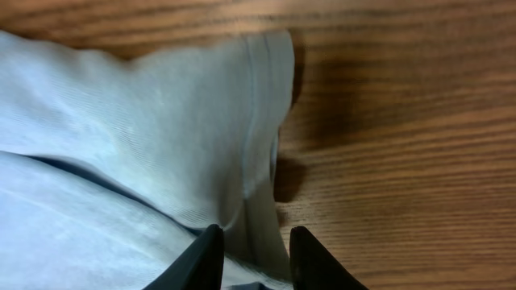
What depth would a depth sensor at the camera report for the blue cloth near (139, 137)?
10.3 centimetres

Is the blue cloth leftwards compared to the claw? Yes or no?
yes

